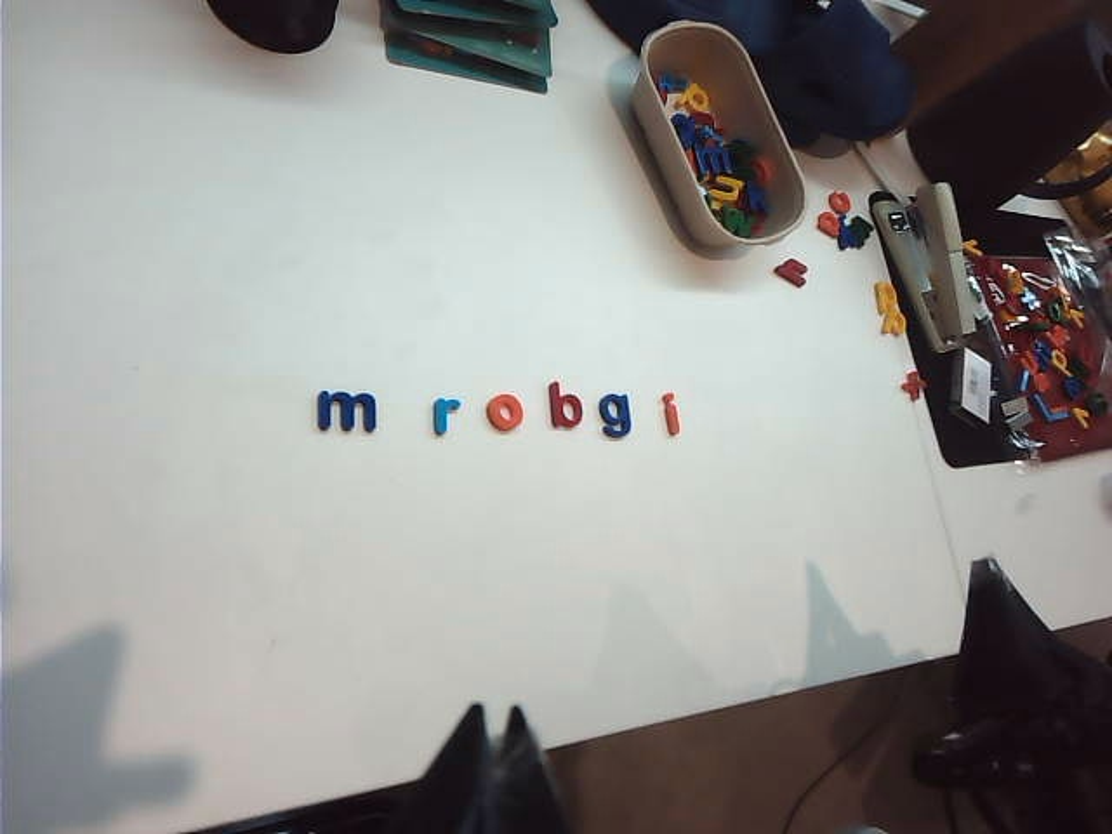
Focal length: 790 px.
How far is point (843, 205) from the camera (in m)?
0.763
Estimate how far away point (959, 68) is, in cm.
72.1
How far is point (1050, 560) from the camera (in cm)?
76.6
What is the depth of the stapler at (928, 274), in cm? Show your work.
True size ~ 15.0 cm
Endpoints: (912, 202), (946, 351)
Size in pixels = sqrt((946 - 912)**2 + (351 - 202)**2) = 153 px
Depth = focal length * true size / size in pixels = 790 * 15.0 / 153 = 77.5 cm
